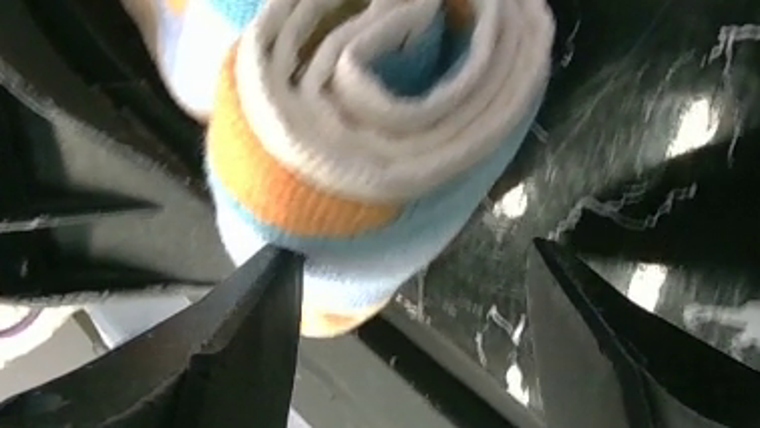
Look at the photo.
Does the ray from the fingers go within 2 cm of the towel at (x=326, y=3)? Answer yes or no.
no
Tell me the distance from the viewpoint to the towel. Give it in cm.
11
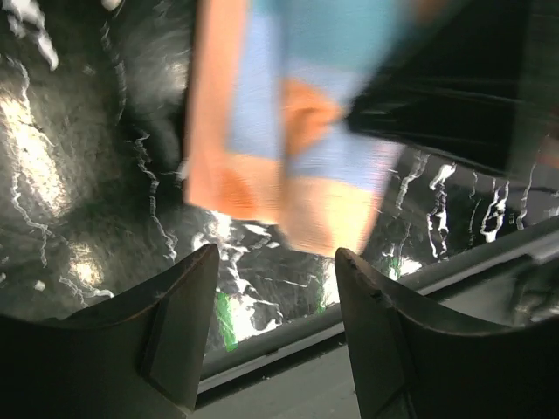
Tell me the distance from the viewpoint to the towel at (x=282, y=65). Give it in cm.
14
